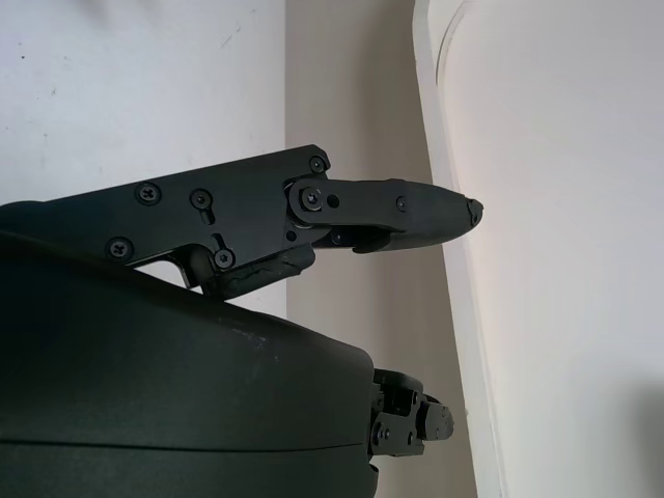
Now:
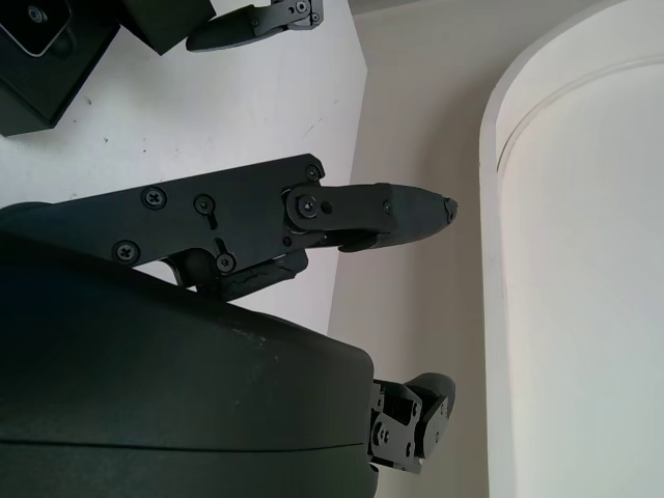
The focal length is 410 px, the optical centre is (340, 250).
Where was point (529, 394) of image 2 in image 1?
[484, 275]
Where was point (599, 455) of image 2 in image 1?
[549, 317]
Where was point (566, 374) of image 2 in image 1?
[516, 250]
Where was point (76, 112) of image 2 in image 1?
out of view
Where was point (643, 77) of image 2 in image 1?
out of view
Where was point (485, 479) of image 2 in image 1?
[450, 356]
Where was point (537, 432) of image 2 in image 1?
[494, 307]
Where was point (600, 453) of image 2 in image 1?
[550, 315]
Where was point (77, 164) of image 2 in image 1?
out of view
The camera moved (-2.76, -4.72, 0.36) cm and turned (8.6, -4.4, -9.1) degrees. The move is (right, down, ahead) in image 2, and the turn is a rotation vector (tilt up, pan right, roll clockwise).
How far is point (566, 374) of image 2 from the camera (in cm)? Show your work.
In image 1: (516, 250)
Lens distortion: small
Without the rotation = (516, 250) rotated by (-8.6, 4.4, 9.1) degrees = (551, 345)
Shift in y = 345 - 374 = -29 px
Pixels from centre = 345 - 250 = 95 px
Depth = (focal length * move down - pixels from centre * move ahead) / shift = (410 * (-4.72) - 95 * 0.36) / (-29) = (-1935.2 - 34.2) / (-29) = -1969.4 / (-29) = 67.9 cm
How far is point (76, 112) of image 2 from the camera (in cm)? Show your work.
In image 1: out of view, so can't triangulate
Depth by eye: about 26.7 cm
